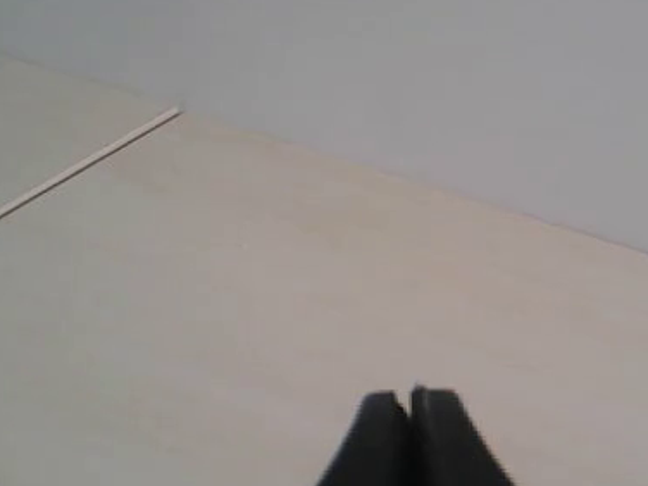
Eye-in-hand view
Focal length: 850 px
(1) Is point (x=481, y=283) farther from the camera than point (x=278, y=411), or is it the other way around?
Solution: My answer is point (x=481, y=283).
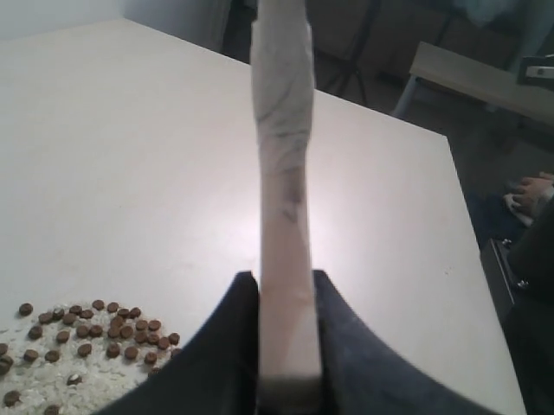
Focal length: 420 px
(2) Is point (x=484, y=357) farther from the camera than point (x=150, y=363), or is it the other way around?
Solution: My answer is point (x=484, y=357).
